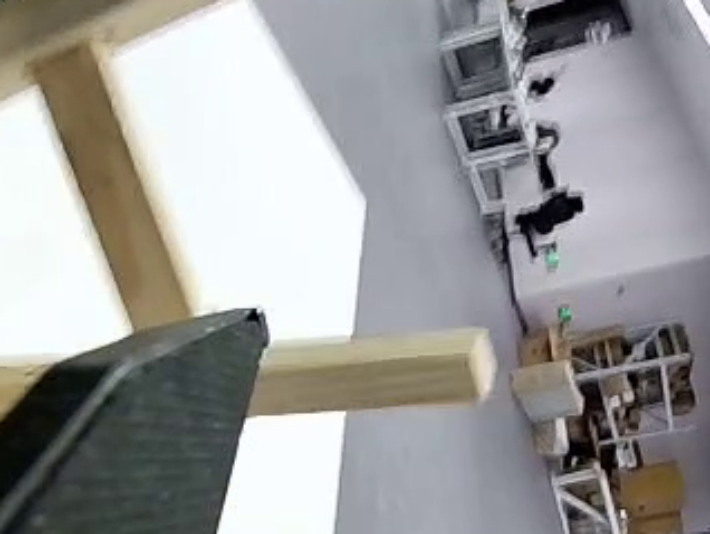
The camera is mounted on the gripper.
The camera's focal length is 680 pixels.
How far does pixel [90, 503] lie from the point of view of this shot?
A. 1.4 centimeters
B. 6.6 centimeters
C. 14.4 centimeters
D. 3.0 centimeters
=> B
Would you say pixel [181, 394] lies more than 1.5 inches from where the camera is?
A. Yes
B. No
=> A
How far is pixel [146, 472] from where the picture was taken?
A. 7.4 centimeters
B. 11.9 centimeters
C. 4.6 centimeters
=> A
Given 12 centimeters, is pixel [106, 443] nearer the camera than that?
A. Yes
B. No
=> A
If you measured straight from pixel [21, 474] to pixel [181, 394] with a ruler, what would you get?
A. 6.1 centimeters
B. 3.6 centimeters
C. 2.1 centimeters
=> C
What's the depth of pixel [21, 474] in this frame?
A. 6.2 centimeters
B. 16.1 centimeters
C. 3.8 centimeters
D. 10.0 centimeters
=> A
